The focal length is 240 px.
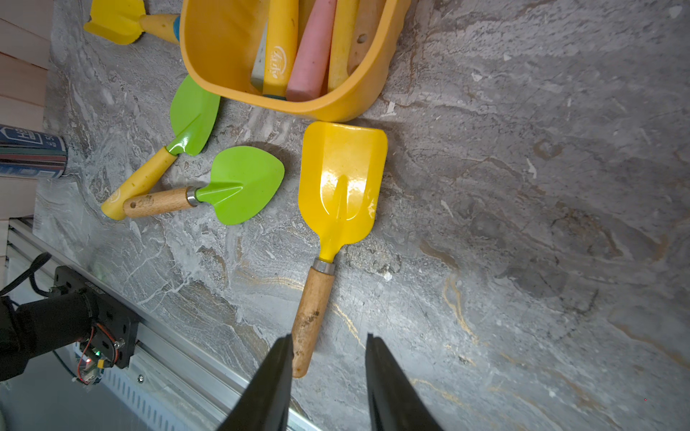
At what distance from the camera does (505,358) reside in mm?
163

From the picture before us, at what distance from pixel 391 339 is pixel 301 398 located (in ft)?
0.349

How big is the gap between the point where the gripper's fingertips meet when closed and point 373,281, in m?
0.108

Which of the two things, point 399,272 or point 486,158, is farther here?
point 399,272

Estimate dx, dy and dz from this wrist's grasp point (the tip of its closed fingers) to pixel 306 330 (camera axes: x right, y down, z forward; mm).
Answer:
(-20, 37, 95)

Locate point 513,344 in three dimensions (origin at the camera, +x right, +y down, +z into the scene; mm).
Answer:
(123, 83, 162)

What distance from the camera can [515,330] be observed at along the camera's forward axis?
6.36 inches

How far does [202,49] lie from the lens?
0.192 metres

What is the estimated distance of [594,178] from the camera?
14.6 centimetres

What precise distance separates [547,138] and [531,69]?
1.72 inches

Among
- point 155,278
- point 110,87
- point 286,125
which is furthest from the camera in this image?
point 110,87

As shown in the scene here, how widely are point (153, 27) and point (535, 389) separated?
45.8 centimetres

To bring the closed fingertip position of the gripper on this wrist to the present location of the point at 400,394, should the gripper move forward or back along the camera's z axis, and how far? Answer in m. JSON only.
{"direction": "back", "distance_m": 0.031}

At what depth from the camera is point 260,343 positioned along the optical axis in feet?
0.793

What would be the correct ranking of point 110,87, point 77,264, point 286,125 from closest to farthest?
point 286,125 → point 110,87 → point 77,264

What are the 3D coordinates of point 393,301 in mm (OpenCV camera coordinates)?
(50, 66, 191)

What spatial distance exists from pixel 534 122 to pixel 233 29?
9.58 inches

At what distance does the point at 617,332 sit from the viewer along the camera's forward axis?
14.3cm

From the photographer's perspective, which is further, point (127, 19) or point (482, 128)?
point (127, 19)

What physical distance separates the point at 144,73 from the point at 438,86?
0.351 m

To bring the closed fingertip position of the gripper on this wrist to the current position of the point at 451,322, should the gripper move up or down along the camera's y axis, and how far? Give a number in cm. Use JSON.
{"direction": "down", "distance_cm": 2.4}

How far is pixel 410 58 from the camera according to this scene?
185 mm

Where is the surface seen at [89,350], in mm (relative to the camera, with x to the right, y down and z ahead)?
(-329, 176, 328)

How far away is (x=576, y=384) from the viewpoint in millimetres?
150

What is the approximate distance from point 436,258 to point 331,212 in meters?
0.088

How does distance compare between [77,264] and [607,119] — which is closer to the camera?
[607,119]

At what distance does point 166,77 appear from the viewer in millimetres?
292
